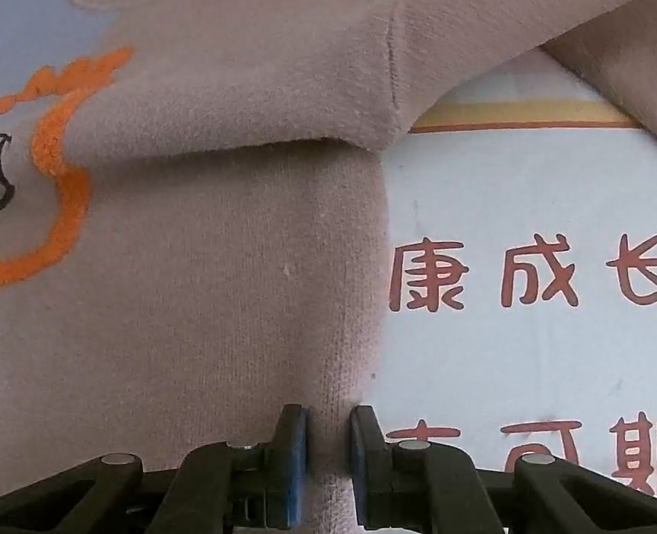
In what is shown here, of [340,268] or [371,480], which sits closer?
[371,480]

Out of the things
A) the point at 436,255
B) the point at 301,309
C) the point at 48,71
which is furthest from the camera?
the point at 48,71

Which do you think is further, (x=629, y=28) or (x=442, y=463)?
(x=629, y=28)

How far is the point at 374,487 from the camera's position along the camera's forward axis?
0.092 m

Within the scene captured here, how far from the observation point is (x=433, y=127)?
219mm

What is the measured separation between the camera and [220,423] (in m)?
0.157

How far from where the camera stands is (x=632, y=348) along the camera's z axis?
0.161 m

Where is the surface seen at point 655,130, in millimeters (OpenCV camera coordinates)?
(129, -55, 193)

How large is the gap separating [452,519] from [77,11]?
36.9cm

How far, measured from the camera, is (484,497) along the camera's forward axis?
7.5 centimetres

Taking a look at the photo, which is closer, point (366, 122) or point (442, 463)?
point (442, 463)

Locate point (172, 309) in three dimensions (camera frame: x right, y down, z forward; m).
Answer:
(-0.051, 0.014, 0.180)

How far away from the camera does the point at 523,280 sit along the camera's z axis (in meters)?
0.180

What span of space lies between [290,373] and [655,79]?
0.181 m

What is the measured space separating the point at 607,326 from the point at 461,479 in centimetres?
11.0

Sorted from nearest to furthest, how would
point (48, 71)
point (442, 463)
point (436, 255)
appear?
point (442, 463)
point (436, 255)
point (48, 71)

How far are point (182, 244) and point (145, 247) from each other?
1.4 centimetres

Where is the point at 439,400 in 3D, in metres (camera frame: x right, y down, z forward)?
(0.034, 0.041, 0.168)

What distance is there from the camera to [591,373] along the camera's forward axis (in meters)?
0.161

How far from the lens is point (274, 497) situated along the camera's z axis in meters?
0.092

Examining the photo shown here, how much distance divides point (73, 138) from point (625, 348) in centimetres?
21.7

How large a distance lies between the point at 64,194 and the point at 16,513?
0.558 feet

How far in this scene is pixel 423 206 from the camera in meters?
0.202
